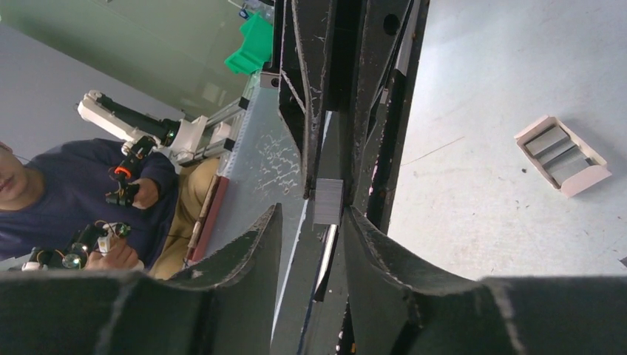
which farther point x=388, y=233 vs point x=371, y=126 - point x=388, y=233
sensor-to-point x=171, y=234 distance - 1.066 meters
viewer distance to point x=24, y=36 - 1.713 meters
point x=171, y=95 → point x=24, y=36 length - 0.774 meters
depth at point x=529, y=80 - 0.286 meters
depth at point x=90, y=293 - 0.032 meters
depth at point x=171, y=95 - 1.971 meters
